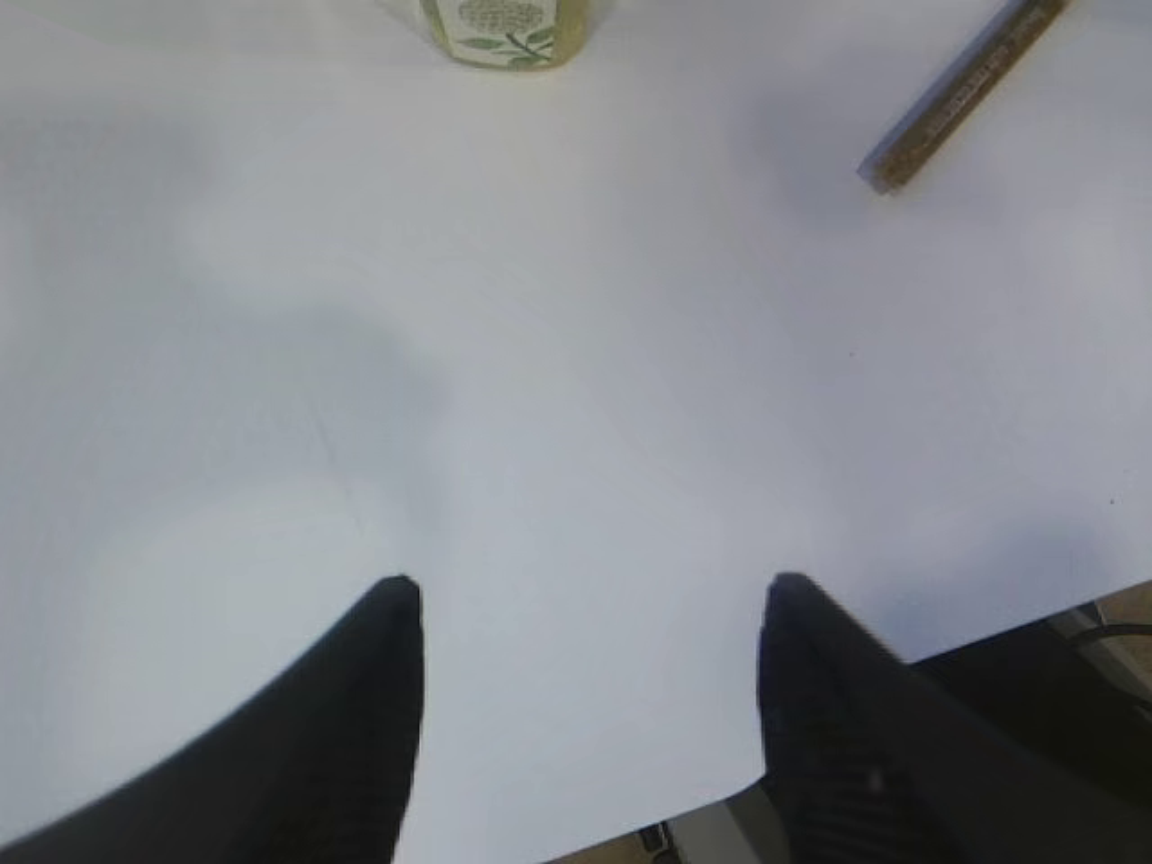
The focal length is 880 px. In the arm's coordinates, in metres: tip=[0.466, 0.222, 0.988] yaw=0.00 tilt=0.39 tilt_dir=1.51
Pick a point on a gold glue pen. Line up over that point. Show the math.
Gold glue pen: pixel (1005, 40)
Spot straight below the gripper: (570, 502)
Error right in the picture: about 0.161 m
Error up in the picture: about 0.174 m
Picture right, in the arm's axes = (cos(yaw), sin(yaw)) = (cos(0.00), sin(0.00)) = (1.000, 0.000)
Picture up, in the arm's axes = (-sin(yaw), cos(yaw)) = (0.000, 1.000)
Move = error right * picture right + error up * picture up = 0.161 * (1.000, 0.000) + 0.174 * (0.000, 1.000) = (0.161, 0.174) m
Goal = tip + move = (0.466, 0.222) + (0.161, 0.174) = (0.627, 0.396) m
Length of the move = sqrt(0.161^2 + 0.174^2) = 0.237 m
Lined up to begin with (within 0.02 m)? 0.237 >= 0.02, so no
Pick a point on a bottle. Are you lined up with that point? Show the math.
Bottle: pixel (497, 35)
Spot straight below the gripper: (570, 502)
Error right in the picture: about -0.026 m
Error up in the picture: about 0.161 m
Picture right, in the arm's axes = (cos(yaw), sin(yaw)) = (cos(0.00), sin(0.00)) = (1.000, 0.000)
Picture up, in the arm's axes = (-sin(yaw), cos(yaw)) = (0.000, 1.000)
Move = error right * picture right + error up * picture up = -0.026 * (1.000, 0.000) + 0.161 * (0.000, 1.000) = (-0.026, 0.161) m
Goal = tip + move = (0.466, 0.222) + (-0.026, 0.161) = (0.440, 0.383) m
Length of the move = sqrt((-0.026)^2 + 0.161^2) = 0.163 m
Lined up (within 0.02 m)? 0.163 >= 0.02, so no
